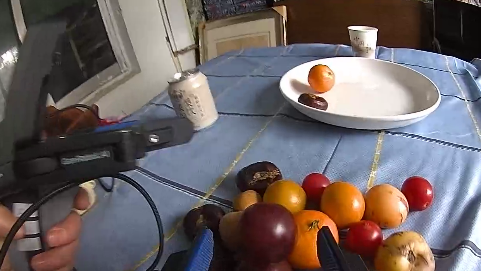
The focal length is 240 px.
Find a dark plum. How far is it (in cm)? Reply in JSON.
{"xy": [267, 231], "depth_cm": 13.1}
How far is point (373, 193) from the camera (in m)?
0.183
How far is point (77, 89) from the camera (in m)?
0.973
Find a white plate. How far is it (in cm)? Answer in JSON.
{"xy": [400, 116], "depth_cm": 23.5}
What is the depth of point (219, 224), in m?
0.184
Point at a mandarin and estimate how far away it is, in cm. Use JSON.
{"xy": [321, 77], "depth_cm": 33.2}
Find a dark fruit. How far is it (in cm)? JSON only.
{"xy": [313, 101], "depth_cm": 29.8}
